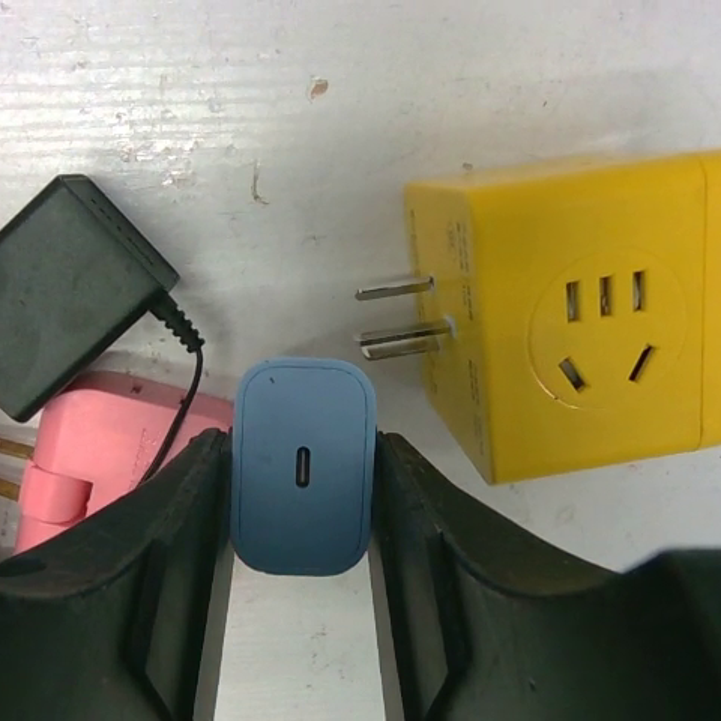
Q: How much further along its pointing direction must the tool tip go to reach the level of the black plug? A rough figure will do. Say it as you would aloud.
A: twenty-four millimetres
Q: How far is the yellow cube adapter laterally from where the fingertips are? A rough figure will do. Say it as you would aloud.
A: fifty-six millimetres to the right
Q: Give me the side offset to the black plug, measured from the fingertips. A rough figure will do. Say it as you would aloud.
A: fifty-two millimetres to the left
